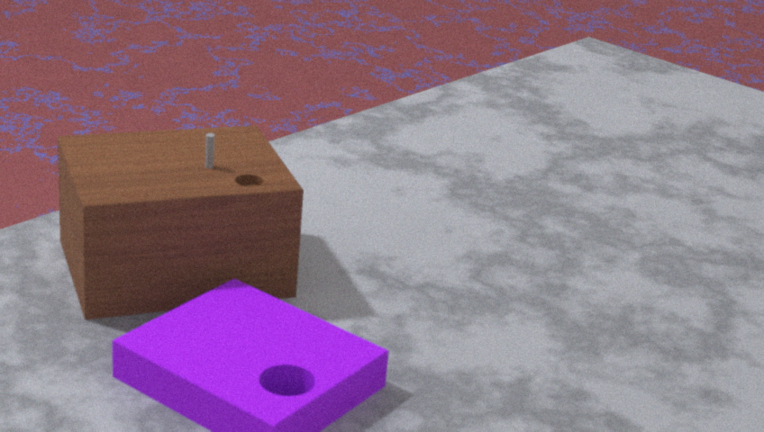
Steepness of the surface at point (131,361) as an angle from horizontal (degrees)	90
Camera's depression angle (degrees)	26
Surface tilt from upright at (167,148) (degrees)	90
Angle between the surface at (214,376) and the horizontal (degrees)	0
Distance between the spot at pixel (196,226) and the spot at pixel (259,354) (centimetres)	8
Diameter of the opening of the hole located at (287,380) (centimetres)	2
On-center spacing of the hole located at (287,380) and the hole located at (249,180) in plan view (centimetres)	11
